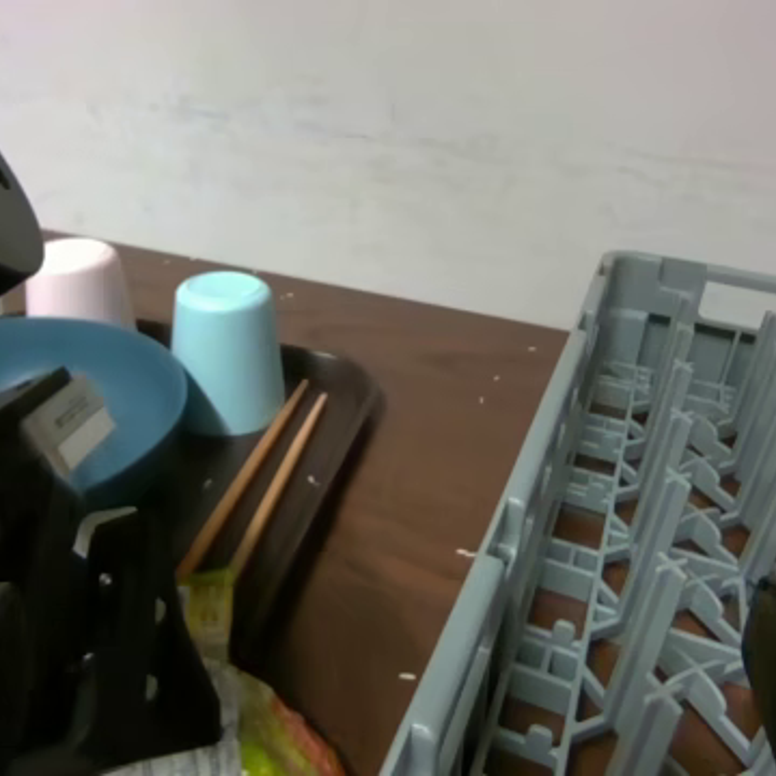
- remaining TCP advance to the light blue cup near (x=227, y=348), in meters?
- Roughly 0.307 m
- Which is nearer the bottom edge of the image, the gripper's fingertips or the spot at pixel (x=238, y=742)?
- The spot at pixel (x=238, y=742)
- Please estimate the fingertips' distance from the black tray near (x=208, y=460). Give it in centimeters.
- Roughly 33.2 cm
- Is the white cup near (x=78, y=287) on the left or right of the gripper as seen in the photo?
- Left
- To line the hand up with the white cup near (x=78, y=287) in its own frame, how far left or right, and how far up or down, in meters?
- Left: 0.200 m; down: 0.056 m
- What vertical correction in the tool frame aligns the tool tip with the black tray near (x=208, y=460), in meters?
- Down: 0.139 m
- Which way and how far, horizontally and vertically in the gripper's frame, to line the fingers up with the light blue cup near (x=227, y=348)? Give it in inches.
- Left: 3.8 in; down: 3.1 in
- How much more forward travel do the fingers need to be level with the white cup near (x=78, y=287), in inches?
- Roughly 14.0 in
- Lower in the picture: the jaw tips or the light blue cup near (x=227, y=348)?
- The jaw tips
